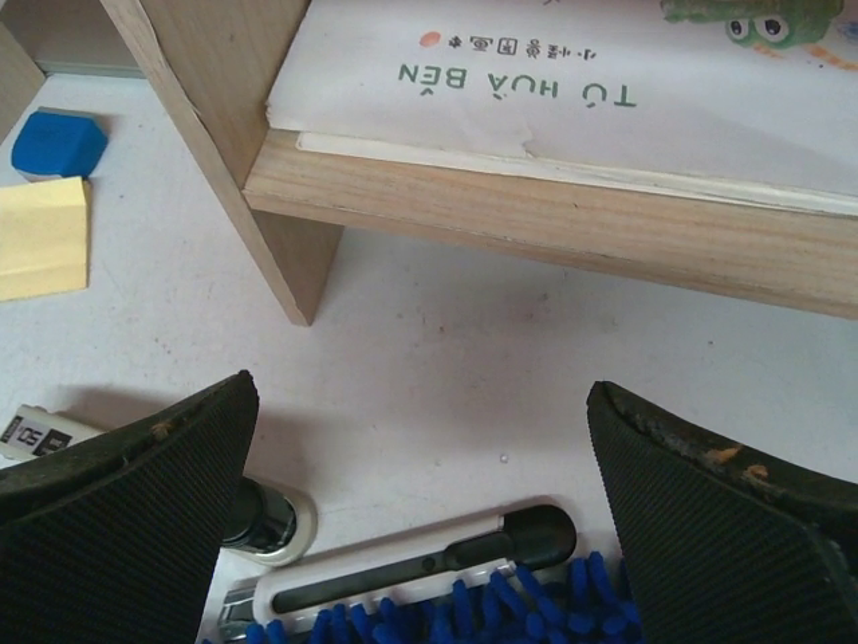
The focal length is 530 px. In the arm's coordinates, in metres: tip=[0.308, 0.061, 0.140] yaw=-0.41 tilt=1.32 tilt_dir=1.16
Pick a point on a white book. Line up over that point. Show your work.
White book: pixel (707, 99)
Where the gripper would land: (428, 474)
Offset right in the image ≈ 0.098 m
Offset up in the image ≈ 0.103 m
Image right, in the arm's axes = (cos(yaw), sin(yaw)) = (cos(-0.41), sin(-0.41)) = (0.917, -0.399)
Image up, in the arm's axes = (-sin(yaw), cos(yaw)) = (0.399, 0.917)
Move = offset right * image right + offset up * image up = 0.098 * (0.917, -0.399) + 0.103 * (0.399, 0.917) = (0.131, 0.055) m
Goal = tip + move = (0.308, 0.061) + (0.131, 0.055) = (0.439, 0.116) m
Distance to move = sqrt(0.131^2 + 0.055^2) = 0.142 m
Lined up already (within 0.02 m)? 0.142 >= 0.02, so no
